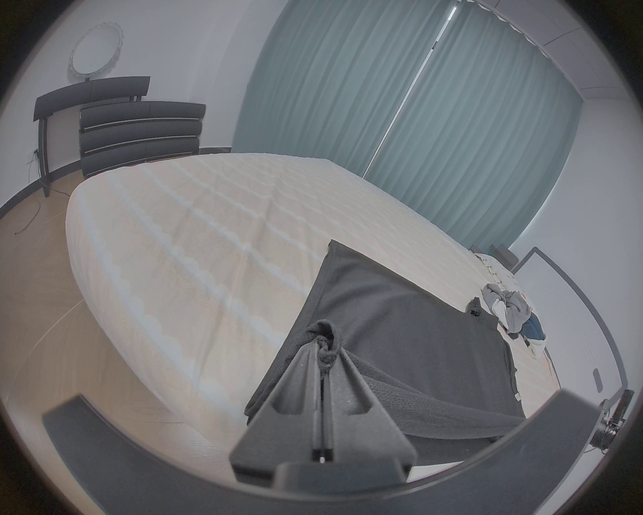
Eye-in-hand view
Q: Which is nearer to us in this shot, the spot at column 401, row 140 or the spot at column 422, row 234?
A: The spot at column 422, row 234
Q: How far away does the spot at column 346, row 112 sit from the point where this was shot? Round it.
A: 133 cm
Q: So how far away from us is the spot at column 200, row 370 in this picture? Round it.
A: 11 cm
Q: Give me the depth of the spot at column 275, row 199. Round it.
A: 37 cm
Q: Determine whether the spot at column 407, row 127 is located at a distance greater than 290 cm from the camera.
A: Nope
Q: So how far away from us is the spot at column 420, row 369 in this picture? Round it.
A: 18 cm
